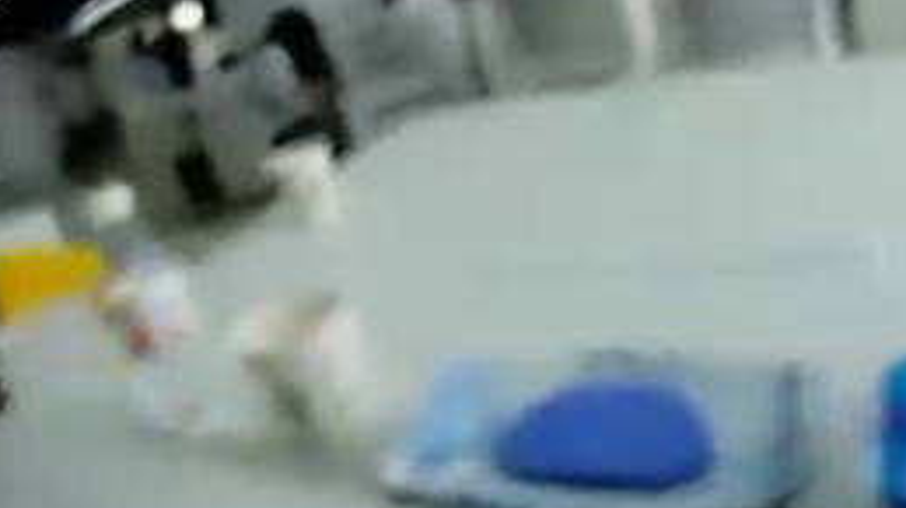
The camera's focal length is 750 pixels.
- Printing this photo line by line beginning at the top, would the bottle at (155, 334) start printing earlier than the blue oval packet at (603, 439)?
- Yes.
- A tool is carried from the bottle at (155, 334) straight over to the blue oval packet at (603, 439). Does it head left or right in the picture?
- Right.
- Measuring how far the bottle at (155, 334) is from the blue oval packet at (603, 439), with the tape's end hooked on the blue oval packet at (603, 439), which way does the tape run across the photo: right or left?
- Left.
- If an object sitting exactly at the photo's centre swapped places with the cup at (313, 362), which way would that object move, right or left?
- Left.
